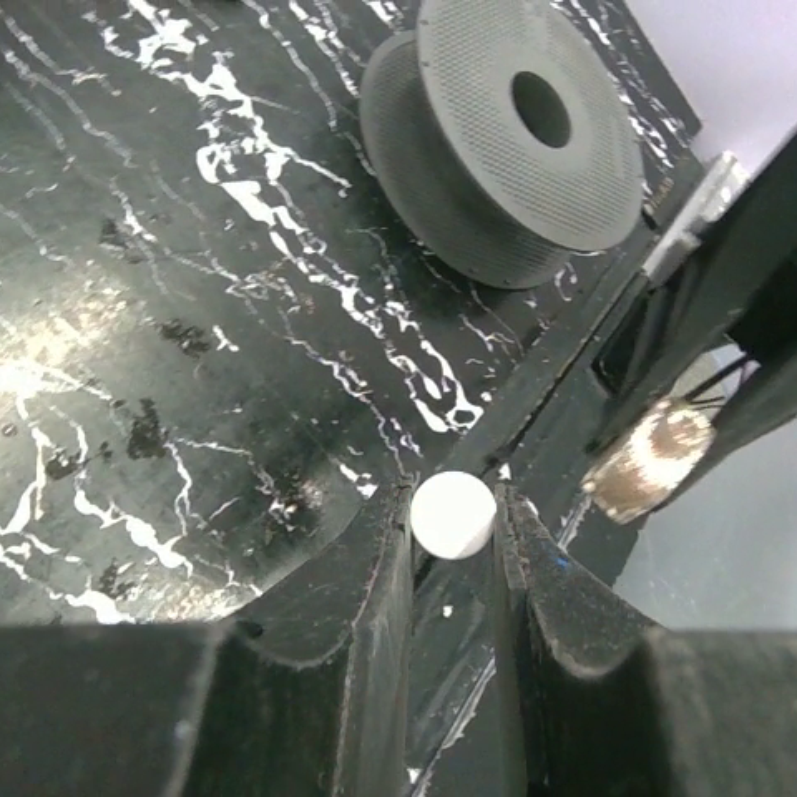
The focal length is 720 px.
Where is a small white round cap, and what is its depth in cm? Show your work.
Pixel: (452, 502)
Edges: (452, 472), (452, 558)
Size in the image = 558 - 472 = 86 px
Real size ≈ 1.5 cm
Distance from the camera = focal length * real size / size in the image = 720 * 1.5 / 86 = 12.6 cm
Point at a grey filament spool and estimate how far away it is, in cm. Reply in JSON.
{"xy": [497, 125], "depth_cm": 42.8}
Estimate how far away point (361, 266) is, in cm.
42.2
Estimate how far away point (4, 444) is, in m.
0.283
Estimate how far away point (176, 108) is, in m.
0.372
